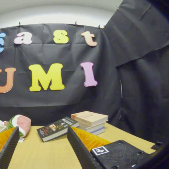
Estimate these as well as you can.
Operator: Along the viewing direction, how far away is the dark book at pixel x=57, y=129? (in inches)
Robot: 21.6 inches.
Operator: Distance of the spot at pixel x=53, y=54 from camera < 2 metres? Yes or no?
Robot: Yes.
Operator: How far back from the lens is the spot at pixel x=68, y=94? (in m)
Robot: 0.986 metres.
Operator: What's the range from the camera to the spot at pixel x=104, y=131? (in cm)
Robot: 62.7 centimetres.
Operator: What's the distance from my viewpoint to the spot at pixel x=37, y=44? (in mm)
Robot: 952 millimetres.
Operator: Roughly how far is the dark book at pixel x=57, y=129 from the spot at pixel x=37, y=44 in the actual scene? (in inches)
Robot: 40.3 inches.
